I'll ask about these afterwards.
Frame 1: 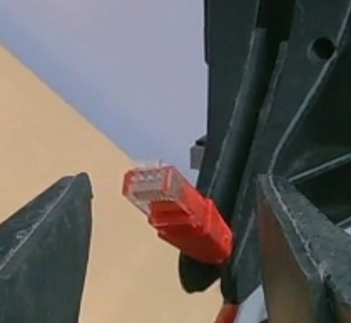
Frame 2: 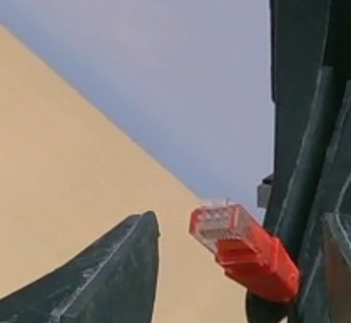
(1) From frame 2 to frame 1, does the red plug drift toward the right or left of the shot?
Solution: left
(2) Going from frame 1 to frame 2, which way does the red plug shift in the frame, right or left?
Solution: right
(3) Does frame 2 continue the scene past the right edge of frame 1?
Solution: no
